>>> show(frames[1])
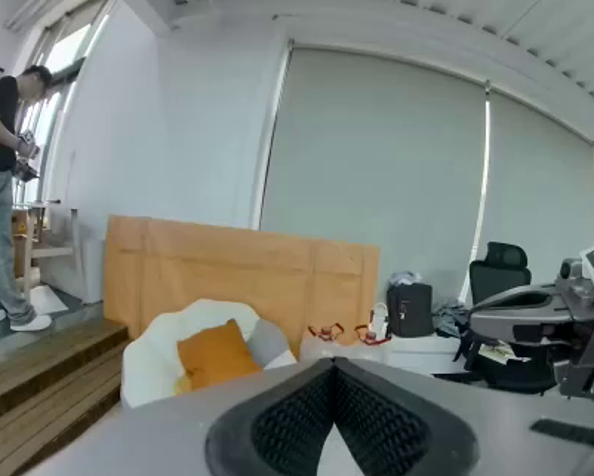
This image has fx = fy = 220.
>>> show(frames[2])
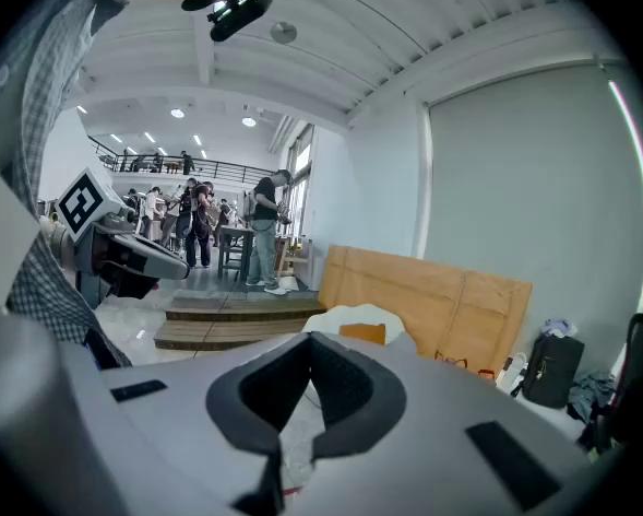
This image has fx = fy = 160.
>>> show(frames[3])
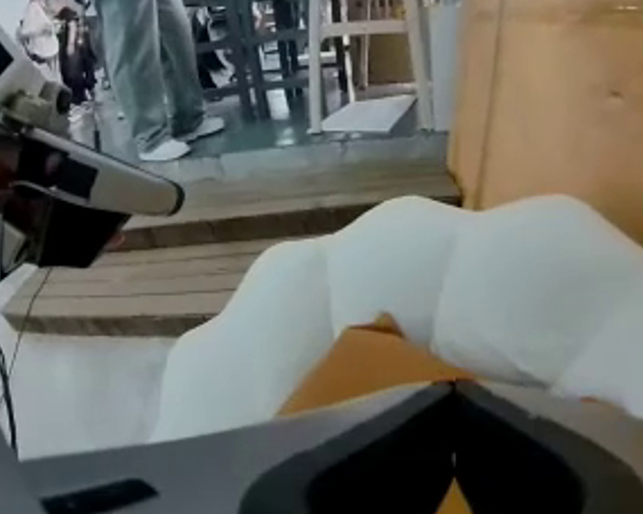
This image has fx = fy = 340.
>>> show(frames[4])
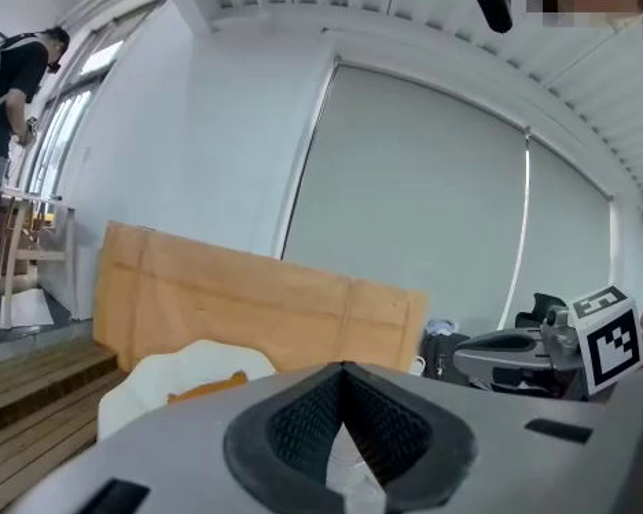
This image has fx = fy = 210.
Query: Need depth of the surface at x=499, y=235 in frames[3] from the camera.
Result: 0.37 meters
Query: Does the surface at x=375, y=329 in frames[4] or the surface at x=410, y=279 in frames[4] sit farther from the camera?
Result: The surface at x=410, y=279 in frames[4]
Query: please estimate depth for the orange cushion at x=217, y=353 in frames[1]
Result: 1.01 meters
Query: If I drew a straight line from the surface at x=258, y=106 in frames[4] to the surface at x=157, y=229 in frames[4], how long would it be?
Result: 0.95 meters
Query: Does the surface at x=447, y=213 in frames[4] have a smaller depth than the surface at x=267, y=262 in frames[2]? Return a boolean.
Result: True
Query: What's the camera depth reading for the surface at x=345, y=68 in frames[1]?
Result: 1.52 meters
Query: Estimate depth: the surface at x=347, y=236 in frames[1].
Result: 1.56 meters
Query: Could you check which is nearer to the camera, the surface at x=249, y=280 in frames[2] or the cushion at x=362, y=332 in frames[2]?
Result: The cushion at x=362, y=332 in frames[2]
